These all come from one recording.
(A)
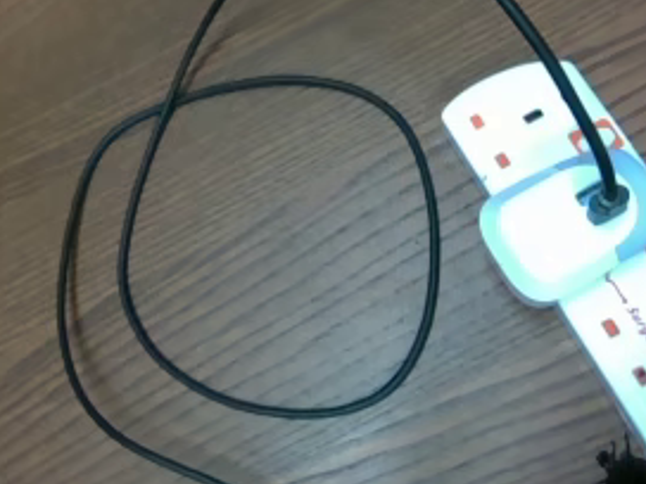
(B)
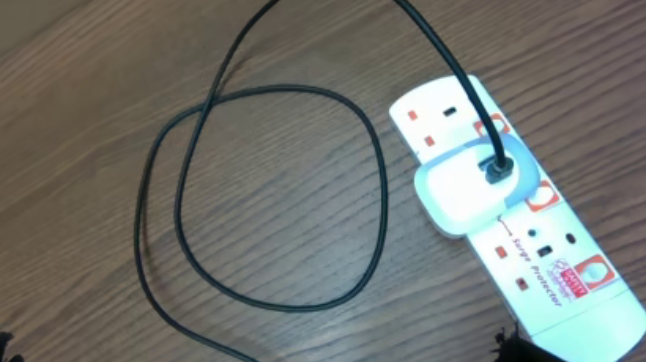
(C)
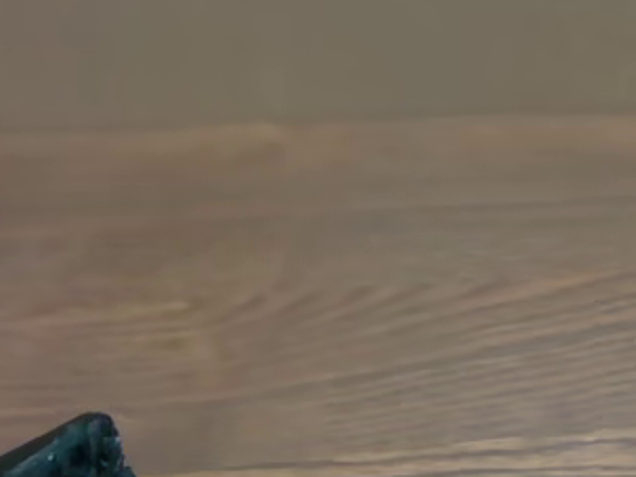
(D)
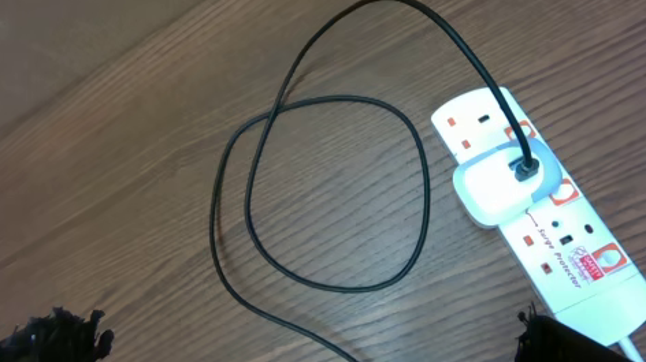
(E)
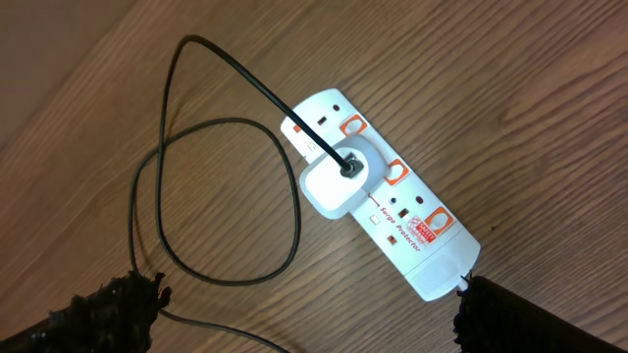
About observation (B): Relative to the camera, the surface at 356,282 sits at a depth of 0.38 m.
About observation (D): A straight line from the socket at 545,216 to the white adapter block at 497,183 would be 0.05 m long.
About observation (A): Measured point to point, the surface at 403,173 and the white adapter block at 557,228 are 0.10 m apart.
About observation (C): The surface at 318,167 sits 0.55 m from the camera.
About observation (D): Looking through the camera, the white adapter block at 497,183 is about 0.31 m away.
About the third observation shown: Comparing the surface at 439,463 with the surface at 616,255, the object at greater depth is the surface at 616,255.
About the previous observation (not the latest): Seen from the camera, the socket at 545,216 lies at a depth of 0.33 m.
